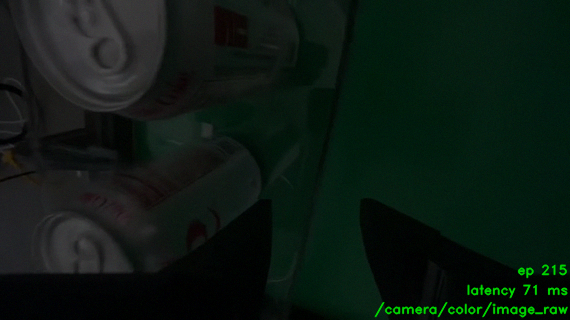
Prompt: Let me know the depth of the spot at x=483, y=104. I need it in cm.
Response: 17.2 cm

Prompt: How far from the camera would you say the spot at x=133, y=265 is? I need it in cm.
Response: 10.7 cm

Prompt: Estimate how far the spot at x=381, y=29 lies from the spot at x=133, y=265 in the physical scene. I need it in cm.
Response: 18.2 cm

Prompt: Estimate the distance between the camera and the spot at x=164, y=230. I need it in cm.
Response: 11.8 cm

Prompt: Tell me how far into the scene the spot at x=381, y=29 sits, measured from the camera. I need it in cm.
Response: 17.7 cm

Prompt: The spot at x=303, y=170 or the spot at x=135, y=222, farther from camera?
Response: the spot at x=303, y=170

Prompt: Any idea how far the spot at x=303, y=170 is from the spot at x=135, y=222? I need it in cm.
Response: 12.8 cm

